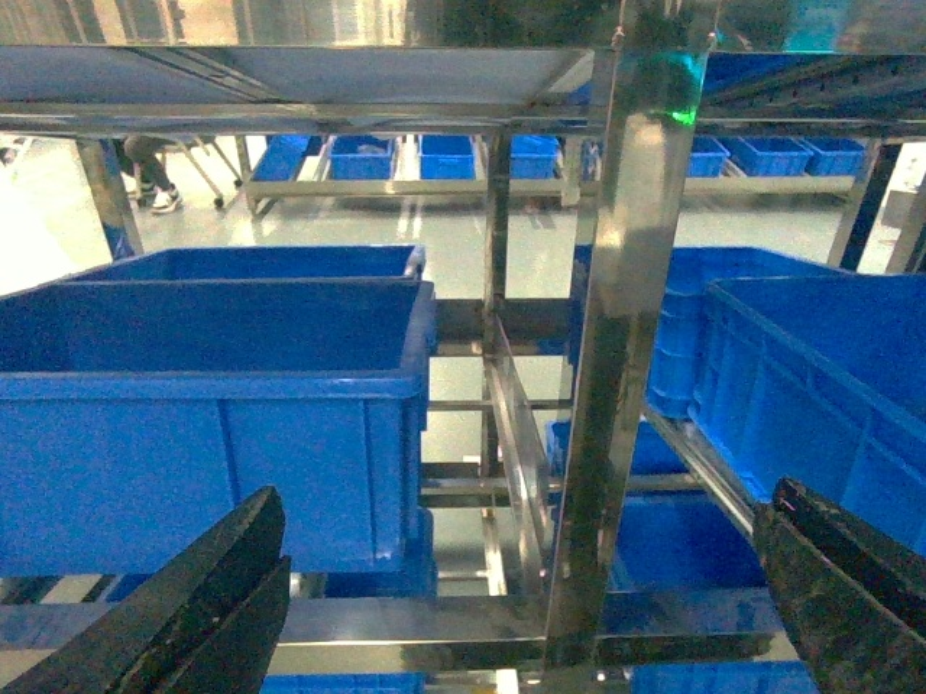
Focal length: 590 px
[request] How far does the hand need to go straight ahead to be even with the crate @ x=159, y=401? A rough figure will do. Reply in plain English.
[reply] For the fingertips to be even with the crate @ x=159, y=401, the arm must advance 25 cm.
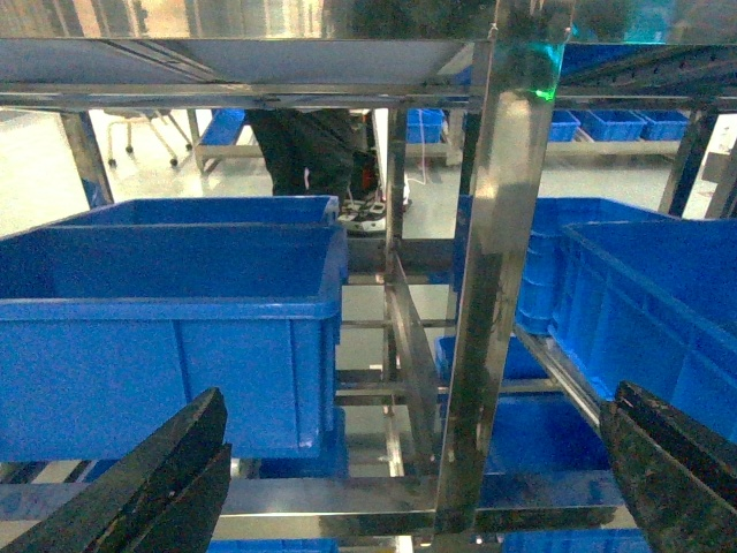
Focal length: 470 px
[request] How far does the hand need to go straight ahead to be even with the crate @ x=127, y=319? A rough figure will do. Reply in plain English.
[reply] For the fingertips to be even with the crate @ x=127, y=319, the arm must advance 25 cm.
